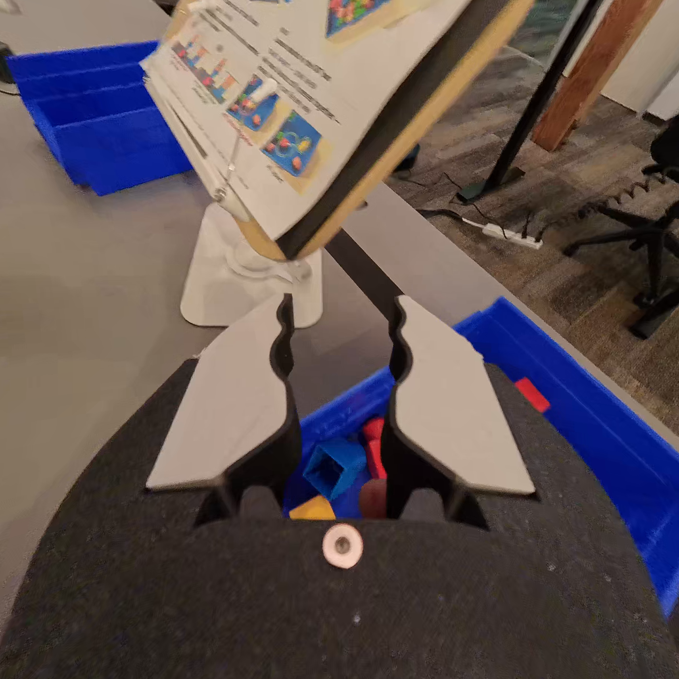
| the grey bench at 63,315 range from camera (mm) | 360 |
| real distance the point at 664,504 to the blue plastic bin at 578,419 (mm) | 79 |
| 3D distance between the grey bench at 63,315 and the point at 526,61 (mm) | 4466 |
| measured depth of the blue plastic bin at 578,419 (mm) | 296 |
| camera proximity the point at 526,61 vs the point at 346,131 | point at 346,131 |
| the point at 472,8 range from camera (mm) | 156 |
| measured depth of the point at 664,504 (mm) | 257 |
